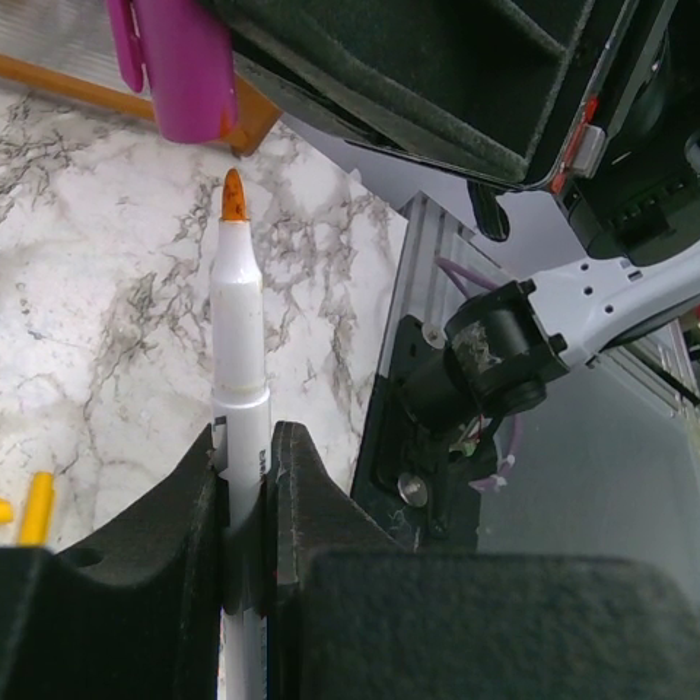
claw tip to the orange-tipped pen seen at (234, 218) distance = 64 mm
